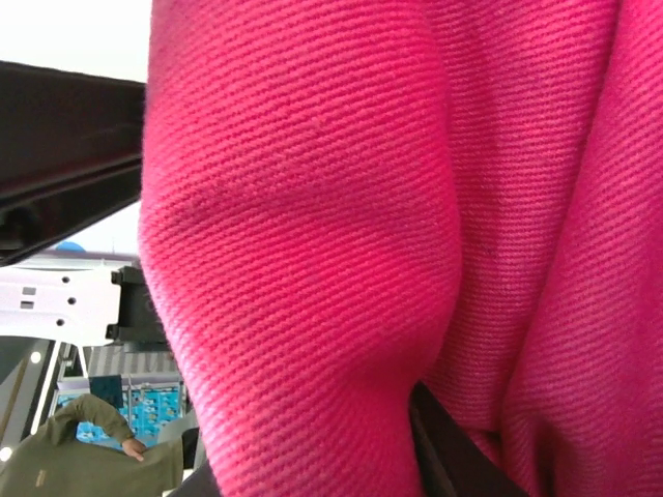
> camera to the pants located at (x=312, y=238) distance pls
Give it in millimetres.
61 mm.
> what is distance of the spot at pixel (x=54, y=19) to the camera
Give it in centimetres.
48 cm.
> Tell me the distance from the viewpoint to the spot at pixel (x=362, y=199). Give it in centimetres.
6 cm.
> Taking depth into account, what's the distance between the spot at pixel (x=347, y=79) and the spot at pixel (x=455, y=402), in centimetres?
7 cm.
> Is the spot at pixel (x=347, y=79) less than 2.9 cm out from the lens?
No.
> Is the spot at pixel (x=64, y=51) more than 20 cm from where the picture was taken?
Yes.
